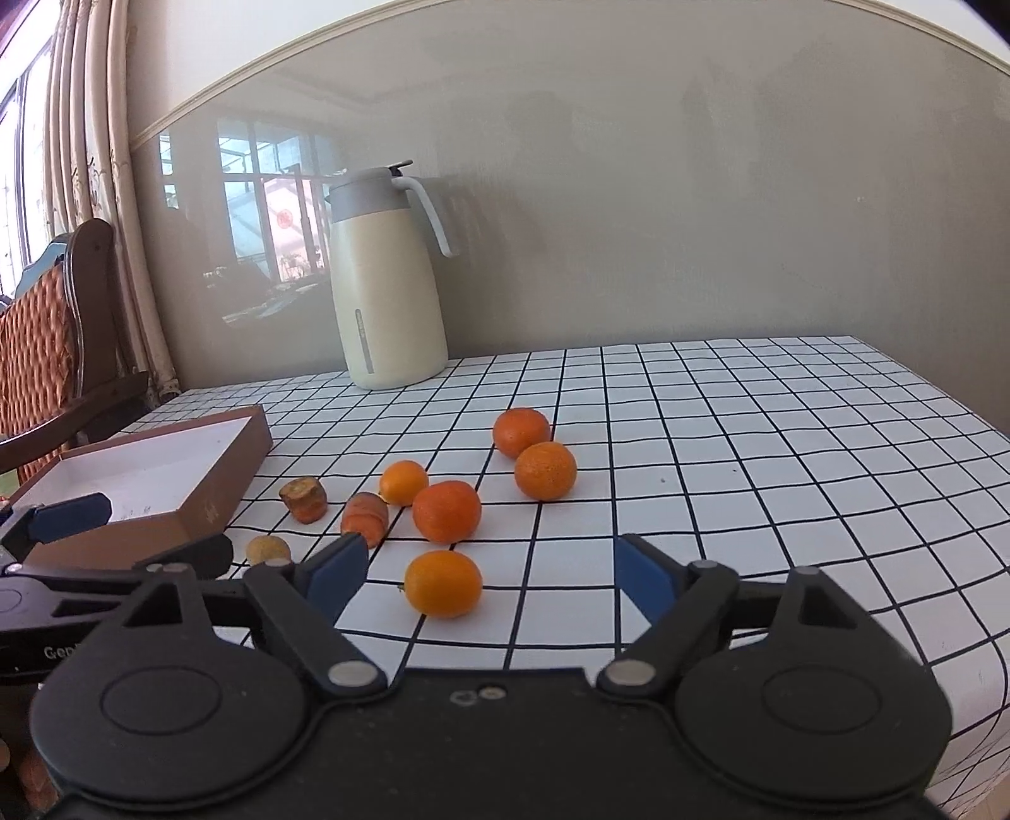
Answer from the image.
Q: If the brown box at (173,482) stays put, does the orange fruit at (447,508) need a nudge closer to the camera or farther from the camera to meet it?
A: farther
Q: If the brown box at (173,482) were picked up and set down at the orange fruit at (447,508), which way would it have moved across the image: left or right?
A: right
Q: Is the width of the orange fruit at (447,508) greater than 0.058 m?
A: no
